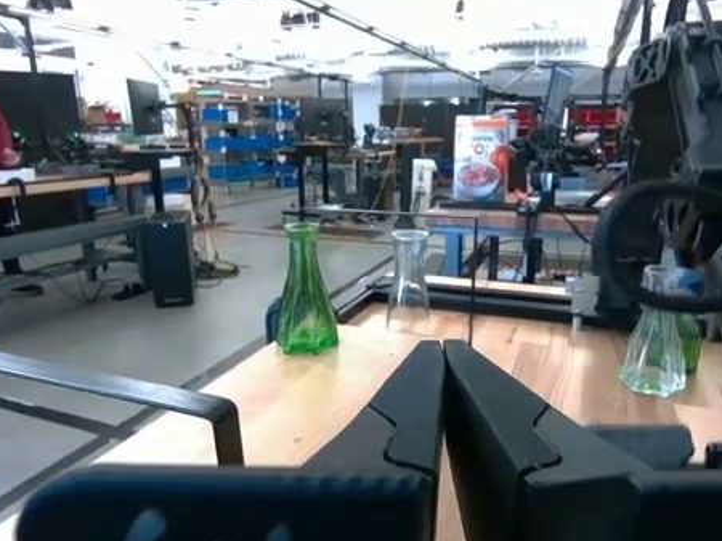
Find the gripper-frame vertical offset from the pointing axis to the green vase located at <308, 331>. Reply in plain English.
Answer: The gripper should go 179 millimetres down.
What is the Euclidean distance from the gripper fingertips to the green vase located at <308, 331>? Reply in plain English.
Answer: 434 millimetres from the fingertips.
